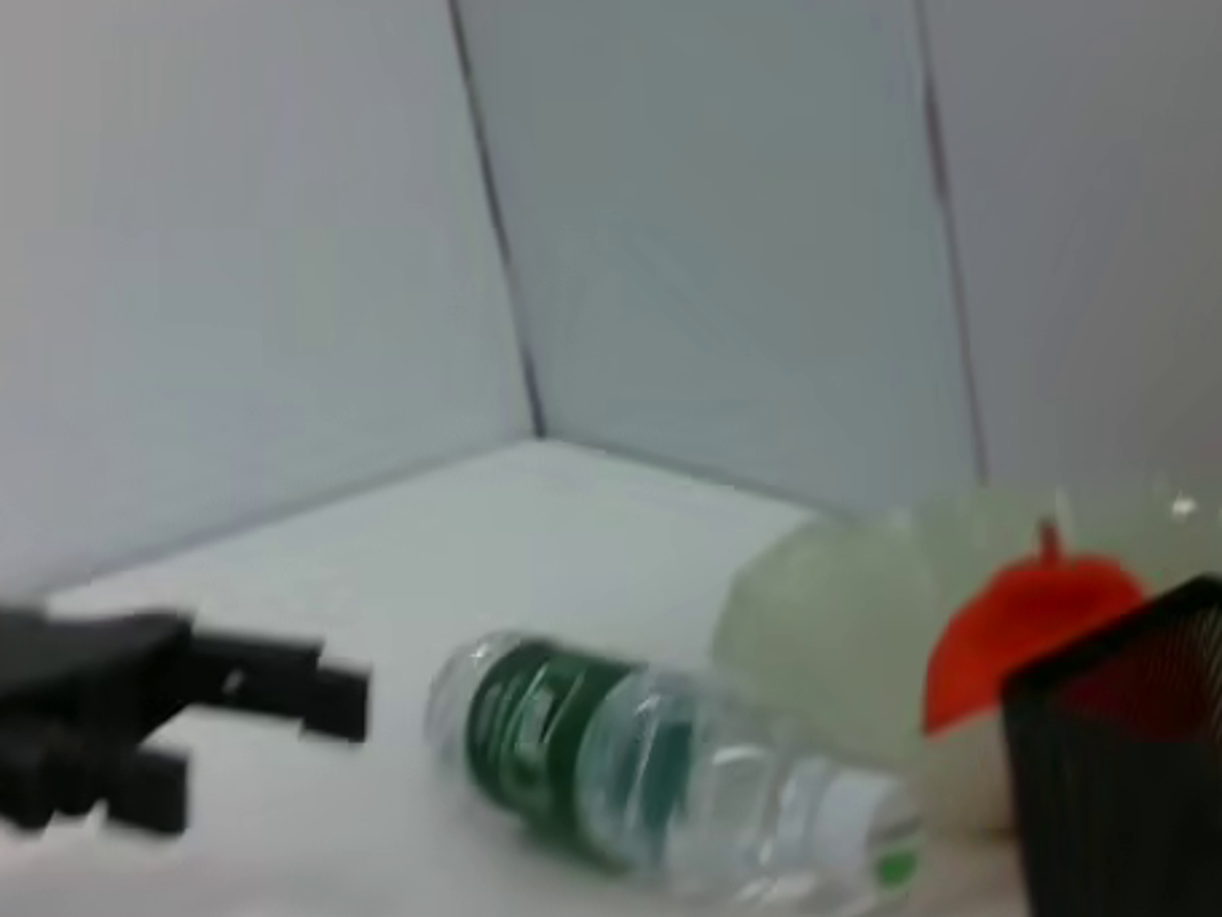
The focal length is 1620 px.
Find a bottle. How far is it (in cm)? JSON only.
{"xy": [655, 773], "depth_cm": 48.0}
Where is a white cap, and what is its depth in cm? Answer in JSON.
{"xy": [864, 819], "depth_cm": 43.7}
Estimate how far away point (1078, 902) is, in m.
0.346
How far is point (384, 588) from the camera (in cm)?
81.1
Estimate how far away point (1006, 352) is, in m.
0.662
